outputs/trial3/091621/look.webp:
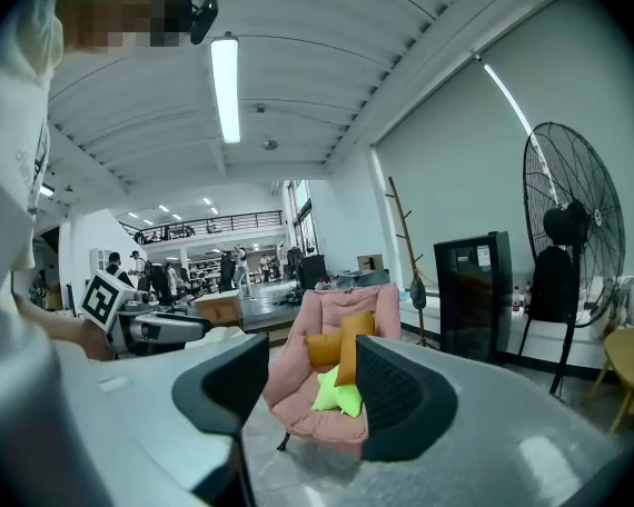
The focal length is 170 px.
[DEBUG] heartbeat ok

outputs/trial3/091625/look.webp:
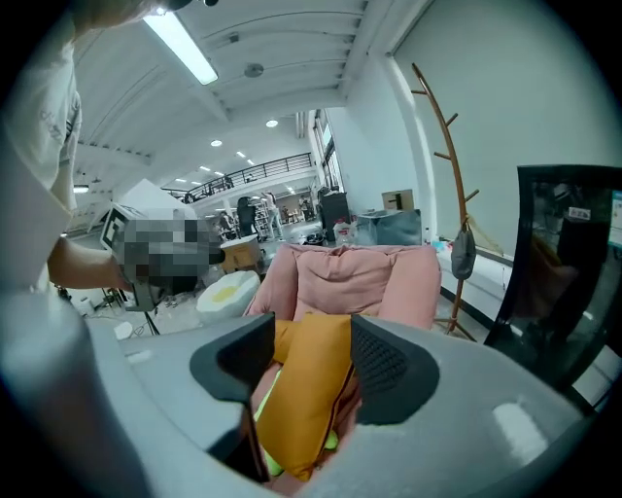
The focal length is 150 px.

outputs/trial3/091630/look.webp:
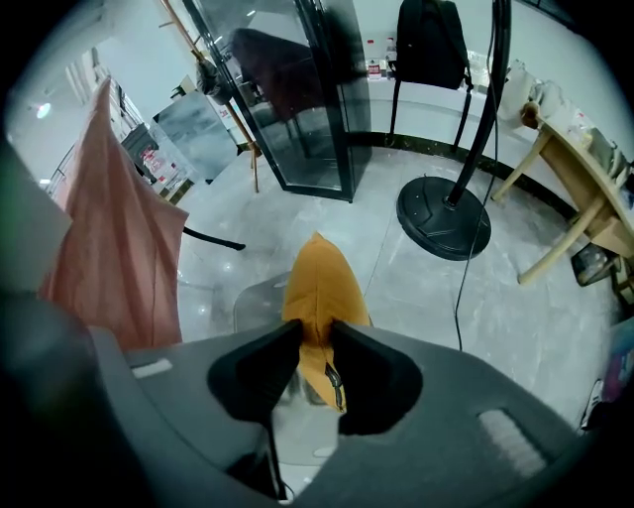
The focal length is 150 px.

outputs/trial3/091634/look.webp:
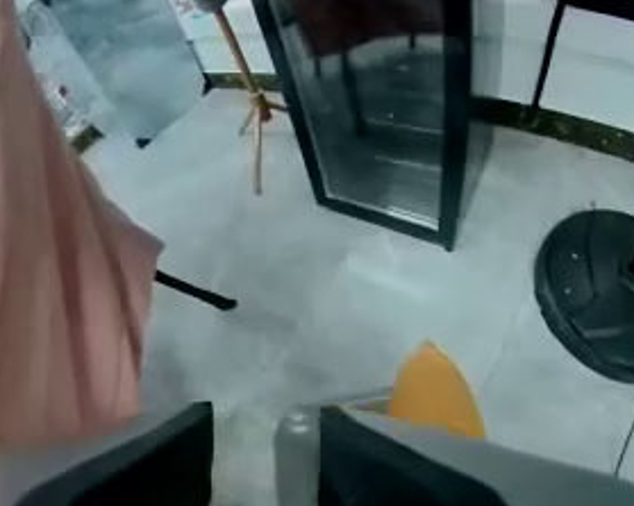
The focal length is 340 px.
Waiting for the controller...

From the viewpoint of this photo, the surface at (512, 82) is 0.87 m away.
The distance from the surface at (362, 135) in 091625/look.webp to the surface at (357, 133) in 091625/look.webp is 0.16 m.
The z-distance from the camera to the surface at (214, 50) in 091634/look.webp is 1.42 m.
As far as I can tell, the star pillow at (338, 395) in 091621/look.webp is 0.58 m from the camera.
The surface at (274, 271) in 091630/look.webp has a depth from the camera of 0.58 m.
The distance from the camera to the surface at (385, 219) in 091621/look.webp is 2.11 m.
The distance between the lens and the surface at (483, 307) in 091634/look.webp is 0.70 m.
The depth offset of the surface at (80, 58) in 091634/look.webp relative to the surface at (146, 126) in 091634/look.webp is -0.37 m.
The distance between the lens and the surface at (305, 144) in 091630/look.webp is 0.47 m.
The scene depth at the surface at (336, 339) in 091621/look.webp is 0.87 m.
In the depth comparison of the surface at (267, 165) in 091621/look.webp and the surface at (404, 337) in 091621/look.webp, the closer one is the surface at (404, 337) in 091621/look.webp.
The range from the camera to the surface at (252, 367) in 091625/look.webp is 0.06 m.
